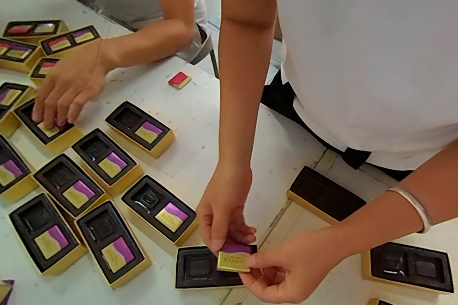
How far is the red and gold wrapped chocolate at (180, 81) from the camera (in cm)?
55.7
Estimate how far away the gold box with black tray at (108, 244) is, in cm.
38.6
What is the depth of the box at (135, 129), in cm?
47.8
